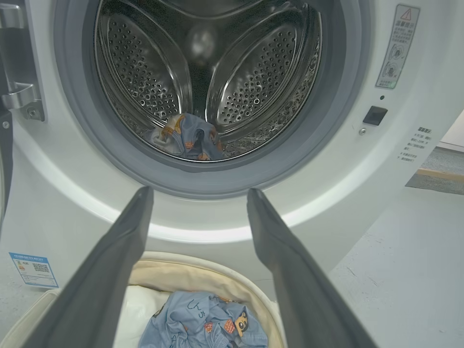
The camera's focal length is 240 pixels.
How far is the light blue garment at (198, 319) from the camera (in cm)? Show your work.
Physical size: about 16.9 cm
Opposite edges: (150, 319), (256, 319)
Size in pixels = 256 - 150 = 106 px
Distance = focal length * physical size / size in pixels = 240 * 16.9 / 106 = 38.3 cm
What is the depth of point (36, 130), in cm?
29.0
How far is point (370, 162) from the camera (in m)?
0.31
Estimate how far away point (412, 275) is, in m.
0.70
